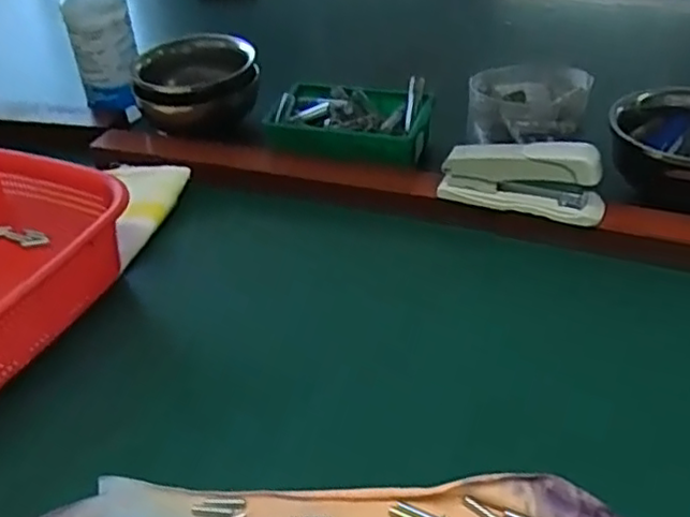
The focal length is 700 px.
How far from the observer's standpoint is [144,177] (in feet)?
2.04

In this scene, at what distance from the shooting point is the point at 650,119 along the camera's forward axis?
616mm

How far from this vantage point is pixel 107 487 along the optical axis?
0.39 metres

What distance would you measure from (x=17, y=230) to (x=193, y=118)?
0.20 metres

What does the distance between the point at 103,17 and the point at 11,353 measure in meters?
0.38

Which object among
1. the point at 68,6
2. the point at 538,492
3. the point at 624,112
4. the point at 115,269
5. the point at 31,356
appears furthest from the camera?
the point at 68,6

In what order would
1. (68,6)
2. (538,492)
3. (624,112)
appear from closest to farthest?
(538,492), (624,112), (68,6)

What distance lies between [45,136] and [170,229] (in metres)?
0.27

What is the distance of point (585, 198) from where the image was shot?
54.2cm

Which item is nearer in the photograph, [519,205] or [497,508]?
[497,508]

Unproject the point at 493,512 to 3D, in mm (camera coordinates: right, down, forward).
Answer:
(78, 135, 376)

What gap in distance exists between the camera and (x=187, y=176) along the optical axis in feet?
2.08

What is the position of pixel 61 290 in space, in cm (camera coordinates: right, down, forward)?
(-19.4, 2.2, 46.7)

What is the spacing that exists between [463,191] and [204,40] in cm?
33.1

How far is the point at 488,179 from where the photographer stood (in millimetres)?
558

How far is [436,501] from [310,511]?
0.223ft

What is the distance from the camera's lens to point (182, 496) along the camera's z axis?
38.8 centimetres

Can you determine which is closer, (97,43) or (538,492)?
(538,492)

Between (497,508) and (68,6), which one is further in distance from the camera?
(68,6)

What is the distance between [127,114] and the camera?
0.74m

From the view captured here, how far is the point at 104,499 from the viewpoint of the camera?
38.8 cm

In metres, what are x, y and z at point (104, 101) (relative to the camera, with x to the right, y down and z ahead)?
(-0.261, -0.171, 0.742)

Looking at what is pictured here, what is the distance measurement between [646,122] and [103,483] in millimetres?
515
